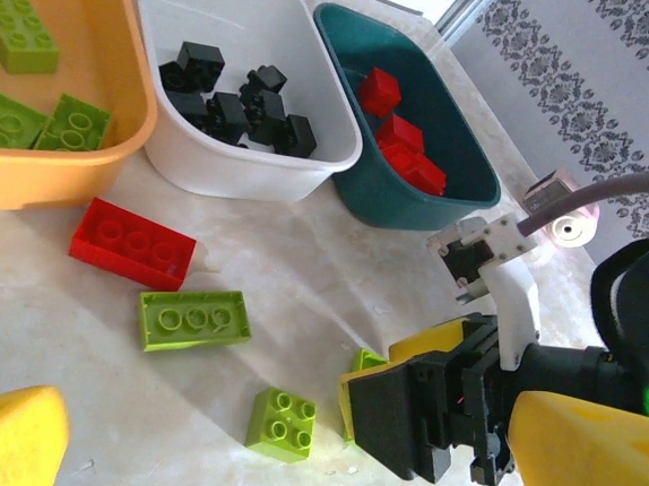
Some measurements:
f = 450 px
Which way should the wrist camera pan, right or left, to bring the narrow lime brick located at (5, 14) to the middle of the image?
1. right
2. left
2. left
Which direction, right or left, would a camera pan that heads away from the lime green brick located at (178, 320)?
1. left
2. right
2. right
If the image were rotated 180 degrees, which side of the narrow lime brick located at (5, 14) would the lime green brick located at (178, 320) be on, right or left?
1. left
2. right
1. left
